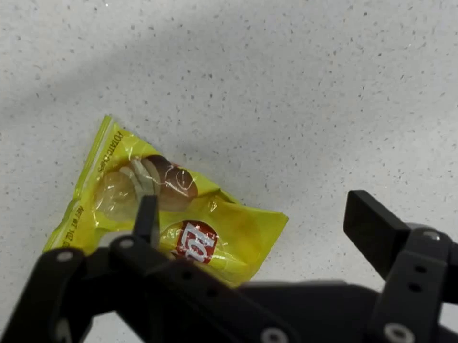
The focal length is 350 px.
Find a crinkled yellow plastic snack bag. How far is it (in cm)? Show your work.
Location: (219, 232)
Edges: (77, 183), (258, 267)
Size in the image = sqrt((258 - 77)^2 + (267 - 183)^2) = 200 px
Real size ≈ 15.7 cm
Depth = focal length * real size / size in the image = 350 * 15.7 / 200 = 27.5 cm
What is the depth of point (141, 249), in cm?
11.3
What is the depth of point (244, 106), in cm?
26.0
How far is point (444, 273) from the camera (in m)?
0.092
